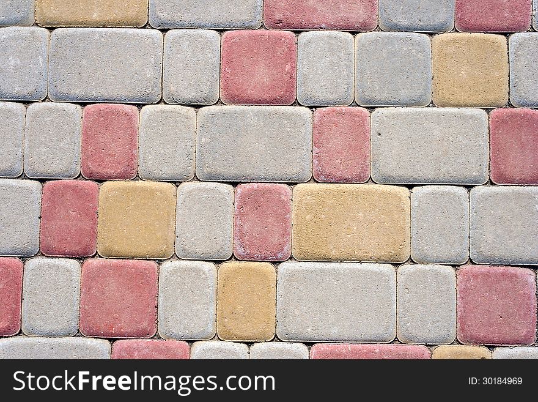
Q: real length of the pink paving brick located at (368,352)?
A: 176 millimeters
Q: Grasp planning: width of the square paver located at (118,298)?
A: 114 millimeters
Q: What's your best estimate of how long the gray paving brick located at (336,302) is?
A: 174 millimeters
